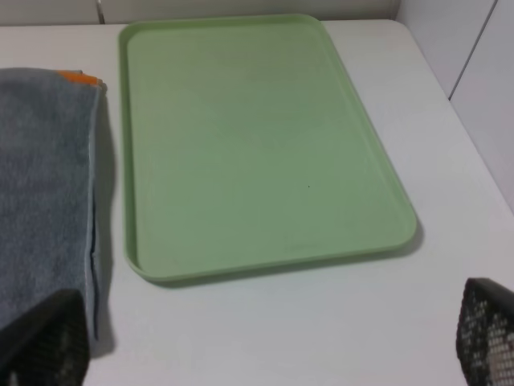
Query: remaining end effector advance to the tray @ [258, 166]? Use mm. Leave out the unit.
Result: 373
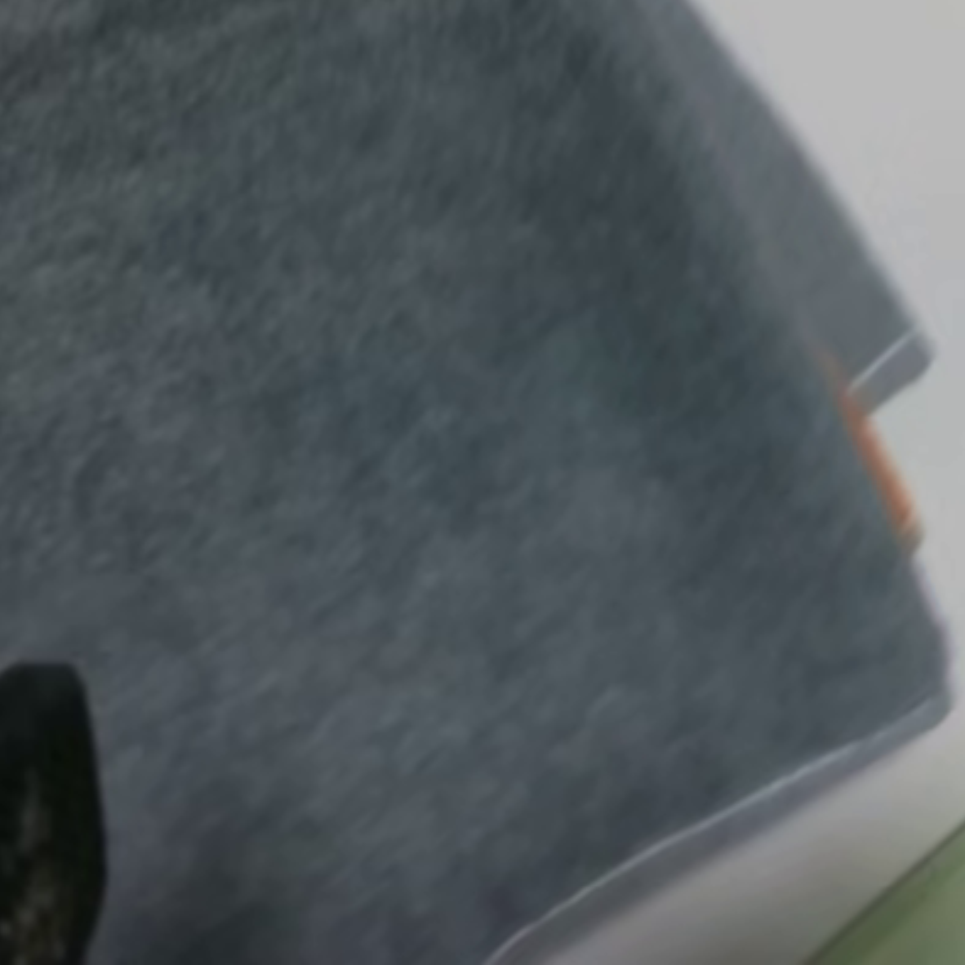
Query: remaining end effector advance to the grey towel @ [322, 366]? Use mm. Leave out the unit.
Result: 94
